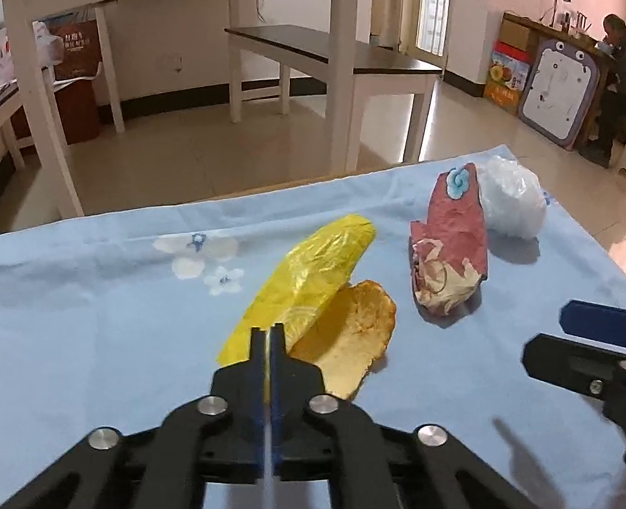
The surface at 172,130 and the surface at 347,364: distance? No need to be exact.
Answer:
around 5 feet
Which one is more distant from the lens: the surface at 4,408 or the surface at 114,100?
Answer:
the surface at 114,100
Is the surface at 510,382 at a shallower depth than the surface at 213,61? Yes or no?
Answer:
yes
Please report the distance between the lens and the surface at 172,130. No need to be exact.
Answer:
around 5 feet
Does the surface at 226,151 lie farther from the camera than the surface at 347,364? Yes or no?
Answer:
yes
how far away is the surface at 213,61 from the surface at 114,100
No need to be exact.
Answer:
around 2 feet
